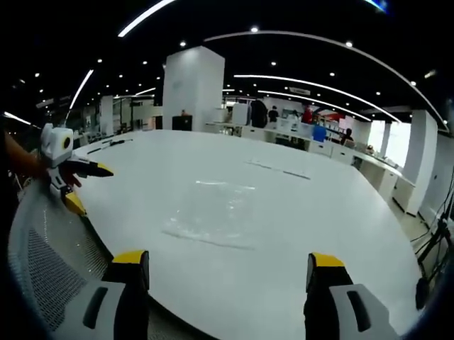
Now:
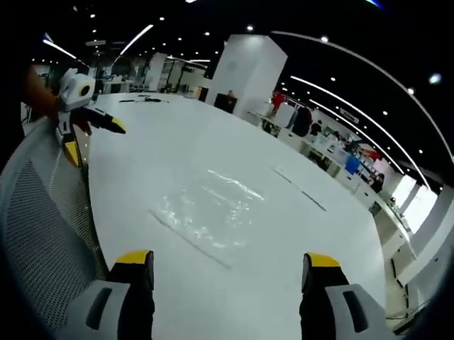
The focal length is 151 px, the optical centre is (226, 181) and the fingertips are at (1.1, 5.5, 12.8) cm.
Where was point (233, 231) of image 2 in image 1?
[239, 221]
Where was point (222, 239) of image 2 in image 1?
[234, 230]
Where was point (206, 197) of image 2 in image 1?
[205, 203]
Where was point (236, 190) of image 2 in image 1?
[227, 190]
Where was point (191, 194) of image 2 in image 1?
[191, 205]
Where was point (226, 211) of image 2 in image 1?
[227, 208]
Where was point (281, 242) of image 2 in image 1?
[284, 215]
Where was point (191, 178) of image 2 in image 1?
[184, 194]
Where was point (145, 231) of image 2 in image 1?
[165, 248]
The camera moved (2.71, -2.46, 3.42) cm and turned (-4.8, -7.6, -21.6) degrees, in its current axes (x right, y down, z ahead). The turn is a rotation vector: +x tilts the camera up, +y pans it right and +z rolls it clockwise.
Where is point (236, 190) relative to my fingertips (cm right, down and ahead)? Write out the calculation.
In image 1: (227, 190)
Lens distortion: too large to triangulate
Estimated depth ≈ 37.4 cm
Right of the camera ≈ 2.4 cm
Down from the camera ≈ 2.4 cm
From the fingertips = (right, down, depth) − fingertips = (2.4, 2.4, 37.4) − (1.1, 5.5, 12.8) = (1.3, -3.1, 24.6) cm
Would closing now pinch that exact spot? no
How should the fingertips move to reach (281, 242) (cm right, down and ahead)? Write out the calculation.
In image 1: (284, 215)
Lens distortion: too large to triangulate
Estimated depth ≈ 27.8 cm
Right of the camera ≈ 11.2 cm
Down from the camera ≈ 12.7 cm
From the fingertips = (right, down, depth) − fingertips = (11.2, 12.7, 27.8) − (1.1, 5.5, 12.8) = (10.1, 7.2, 15.0) cm
Would closing now pinch that exact spot? no
